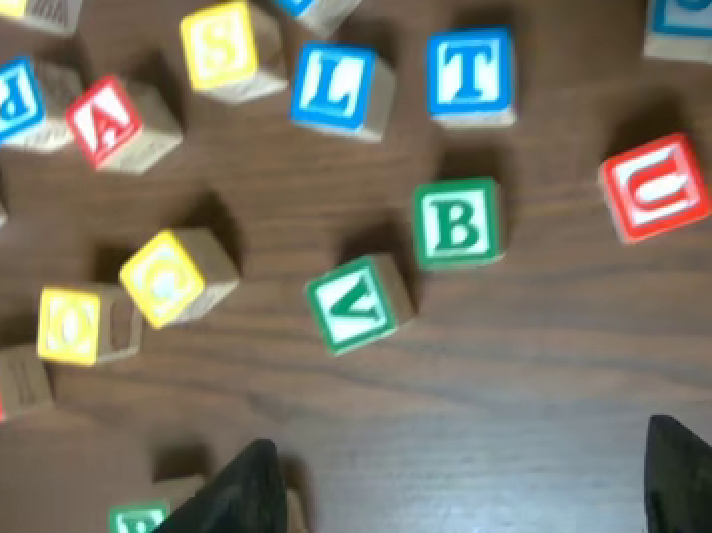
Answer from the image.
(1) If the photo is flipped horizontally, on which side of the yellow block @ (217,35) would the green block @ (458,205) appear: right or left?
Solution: left
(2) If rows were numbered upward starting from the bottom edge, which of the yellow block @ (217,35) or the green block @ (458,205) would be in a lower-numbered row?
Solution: the green block
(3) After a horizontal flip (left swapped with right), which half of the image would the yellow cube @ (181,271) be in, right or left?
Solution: right
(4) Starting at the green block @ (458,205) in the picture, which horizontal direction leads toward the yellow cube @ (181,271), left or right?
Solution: left
